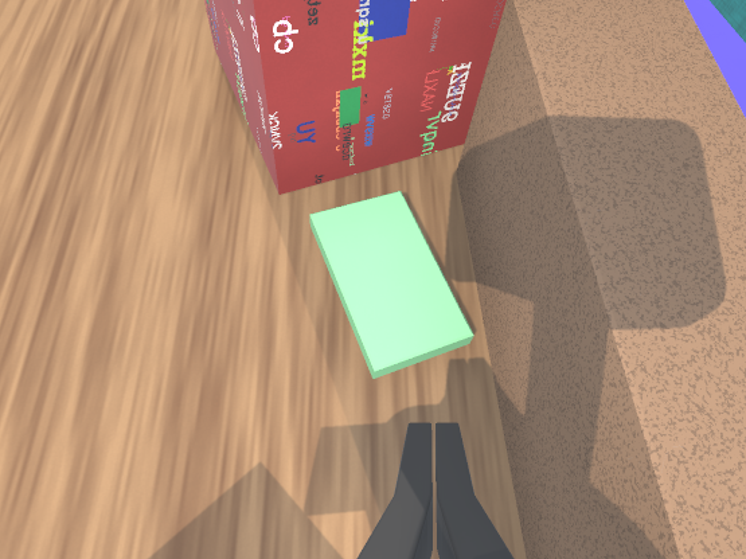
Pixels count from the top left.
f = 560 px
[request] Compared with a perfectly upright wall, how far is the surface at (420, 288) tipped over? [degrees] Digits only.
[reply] 90
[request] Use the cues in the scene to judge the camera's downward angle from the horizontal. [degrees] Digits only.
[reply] 60
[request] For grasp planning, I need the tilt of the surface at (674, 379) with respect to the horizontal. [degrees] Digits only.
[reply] 0
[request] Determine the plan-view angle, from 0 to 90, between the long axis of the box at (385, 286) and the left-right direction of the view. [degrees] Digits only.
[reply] 69
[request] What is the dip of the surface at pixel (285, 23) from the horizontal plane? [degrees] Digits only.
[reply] 90
